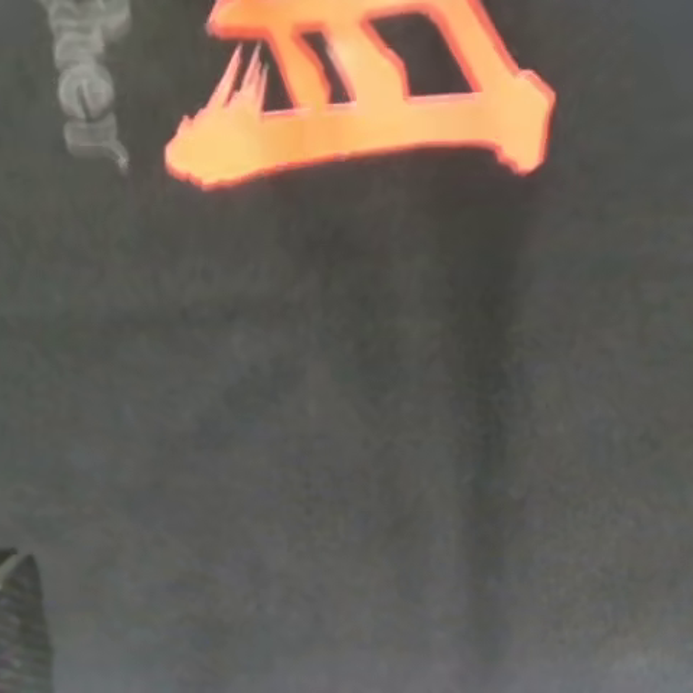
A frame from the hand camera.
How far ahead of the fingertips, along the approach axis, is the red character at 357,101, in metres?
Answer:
0.051 m
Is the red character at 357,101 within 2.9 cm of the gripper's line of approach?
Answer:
no
